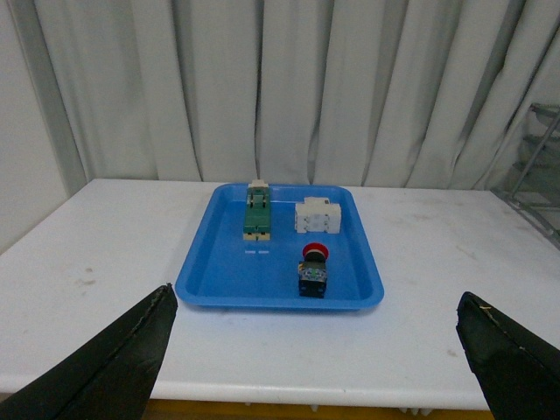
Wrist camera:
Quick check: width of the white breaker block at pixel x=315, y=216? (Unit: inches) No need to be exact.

3 inches.

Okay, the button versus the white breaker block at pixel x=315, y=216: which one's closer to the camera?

The button.

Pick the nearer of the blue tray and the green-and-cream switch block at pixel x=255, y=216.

The blue tray.

